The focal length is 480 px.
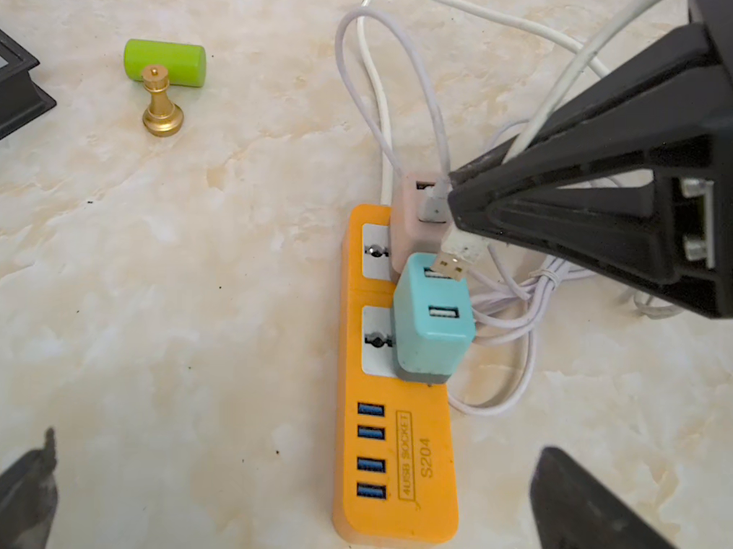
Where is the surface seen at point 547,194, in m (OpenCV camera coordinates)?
(0.055, -0.025, 0.159)

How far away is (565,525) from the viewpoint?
0.097m

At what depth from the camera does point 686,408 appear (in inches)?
11.96

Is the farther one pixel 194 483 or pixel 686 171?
pixel 194 483

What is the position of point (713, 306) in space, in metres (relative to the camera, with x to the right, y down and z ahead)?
(0.090, 0.006, 0.146)

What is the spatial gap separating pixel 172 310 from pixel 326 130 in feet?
0.559

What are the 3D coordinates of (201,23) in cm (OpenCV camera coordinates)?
(-14.8, -21.1, 39.4)

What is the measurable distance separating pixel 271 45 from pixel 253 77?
0.147ft

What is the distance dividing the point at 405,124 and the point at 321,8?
6.16 inches

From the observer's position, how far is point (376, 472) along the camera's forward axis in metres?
0.221

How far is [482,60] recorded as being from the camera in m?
0.428

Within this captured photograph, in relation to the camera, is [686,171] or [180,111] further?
[180,111]

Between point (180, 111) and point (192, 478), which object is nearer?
point (192, 478)

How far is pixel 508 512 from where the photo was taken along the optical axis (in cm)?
25.9

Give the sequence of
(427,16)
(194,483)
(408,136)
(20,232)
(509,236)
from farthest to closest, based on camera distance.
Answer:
(427,16) > (408,136) > (20,232) > (194,483) > (509,236)

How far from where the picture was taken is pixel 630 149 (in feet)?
0.409

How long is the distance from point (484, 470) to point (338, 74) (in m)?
0.287

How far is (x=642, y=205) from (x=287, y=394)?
0.181 m

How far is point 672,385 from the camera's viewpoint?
1.014 feet

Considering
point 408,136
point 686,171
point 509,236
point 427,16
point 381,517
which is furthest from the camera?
point 427,16

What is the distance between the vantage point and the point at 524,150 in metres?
0.151

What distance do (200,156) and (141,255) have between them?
0.082 m

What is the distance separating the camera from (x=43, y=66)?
1.108 feet
